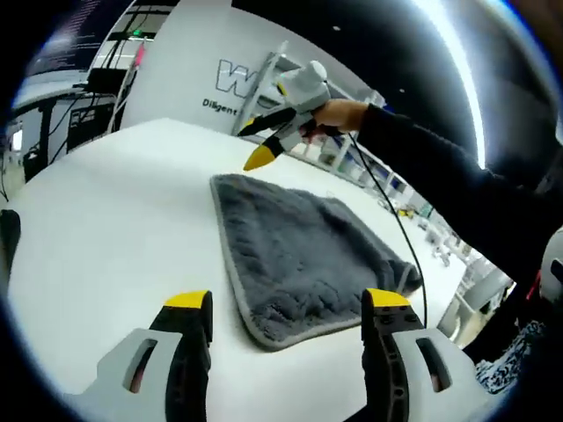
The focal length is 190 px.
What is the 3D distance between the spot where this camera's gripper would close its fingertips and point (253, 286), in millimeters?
35

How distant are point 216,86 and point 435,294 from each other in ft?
9.437

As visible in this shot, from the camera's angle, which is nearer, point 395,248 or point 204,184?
point 204,184

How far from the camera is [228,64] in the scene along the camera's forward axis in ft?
6.244

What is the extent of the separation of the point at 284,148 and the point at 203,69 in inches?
102.30

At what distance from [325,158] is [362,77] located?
1.831 metres

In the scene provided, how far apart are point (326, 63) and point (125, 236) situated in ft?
11.217

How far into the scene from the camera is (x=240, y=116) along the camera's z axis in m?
2.384

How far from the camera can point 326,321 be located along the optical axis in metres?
0.146

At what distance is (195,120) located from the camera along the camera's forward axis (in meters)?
2.176

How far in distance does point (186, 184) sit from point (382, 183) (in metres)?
4.042

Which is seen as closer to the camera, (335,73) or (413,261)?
(413,261)

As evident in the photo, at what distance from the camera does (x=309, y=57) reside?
220.3 cm

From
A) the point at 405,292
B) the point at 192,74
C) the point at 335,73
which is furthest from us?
the point at 335,73

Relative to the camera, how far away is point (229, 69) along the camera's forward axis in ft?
6.396

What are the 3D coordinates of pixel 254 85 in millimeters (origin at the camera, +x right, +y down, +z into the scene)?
(-430, -1769, 2193)

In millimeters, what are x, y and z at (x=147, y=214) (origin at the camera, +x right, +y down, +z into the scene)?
(-154, 4, 167)

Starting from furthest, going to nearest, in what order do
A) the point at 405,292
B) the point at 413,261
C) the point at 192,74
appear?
the point at 192,74 > the point at 413,261 > the point at 405,292

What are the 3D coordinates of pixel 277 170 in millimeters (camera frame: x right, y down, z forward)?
(-27, -147, 669)

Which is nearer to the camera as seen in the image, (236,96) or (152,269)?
(152,269)

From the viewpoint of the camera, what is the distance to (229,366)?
0.271ft

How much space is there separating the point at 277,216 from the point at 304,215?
0.230ft

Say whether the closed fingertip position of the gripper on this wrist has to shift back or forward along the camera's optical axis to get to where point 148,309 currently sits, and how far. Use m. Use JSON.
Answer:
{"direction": "back", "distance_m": 0.037}

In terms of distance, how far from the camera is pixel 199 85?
1.926 m

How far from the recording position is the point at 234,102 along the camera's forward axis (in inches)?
88.28

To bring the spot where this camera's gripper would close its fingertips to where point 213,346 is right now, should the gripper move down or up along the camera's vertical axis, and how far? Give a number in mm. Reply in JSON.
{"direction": "down", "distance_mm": 38}

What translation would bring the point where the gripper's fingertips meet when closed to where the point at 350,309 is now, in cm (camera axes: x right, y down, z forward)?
(7.1, 5.2, 4.3)
